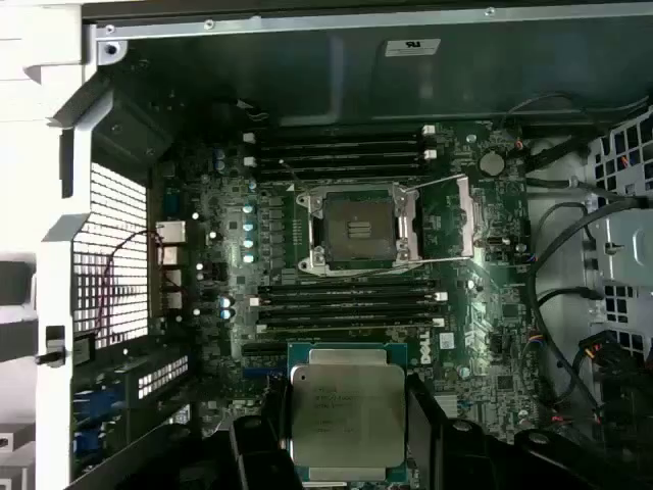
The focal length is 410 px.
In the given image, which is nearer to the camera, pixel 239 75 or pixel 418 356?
pixel 239 75

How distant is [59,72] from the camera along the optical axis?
0.222 m

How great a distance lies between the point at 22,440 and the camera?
1.157ft

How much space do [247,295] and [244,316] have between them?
19 mm

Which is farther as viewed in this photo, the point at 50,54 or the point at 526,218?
the point at 526,218

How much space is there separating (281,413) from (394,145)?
0.281m

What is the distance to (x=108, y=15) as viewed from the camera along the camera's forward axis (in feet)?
0.719

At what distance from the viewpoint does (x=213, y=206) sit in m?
0.362

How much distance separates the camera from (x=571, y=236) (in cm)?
33.2

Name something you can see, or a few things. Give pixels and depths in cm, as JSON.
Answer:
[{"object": "cpu", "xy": [347, 412], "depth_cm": 15.2}]

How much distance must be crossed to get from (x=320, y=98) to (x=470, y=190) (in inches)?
5.94

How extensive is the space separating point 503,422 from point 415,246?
6.48 inches

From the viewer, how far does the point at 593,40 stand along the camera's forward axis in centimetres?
23.9

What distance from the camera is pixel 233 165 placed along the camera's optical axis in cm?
36.0

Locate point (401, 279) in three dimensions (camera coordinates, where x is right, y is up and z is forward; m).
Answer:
(0.066, -0.023, 0.348)

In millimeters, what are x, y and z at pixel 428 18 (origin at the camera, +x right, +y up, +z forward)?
(55, 123, 211)

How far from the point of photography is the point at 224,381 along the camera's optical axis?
13.80 inches

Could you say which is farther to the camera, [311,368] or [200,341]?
[200,341]
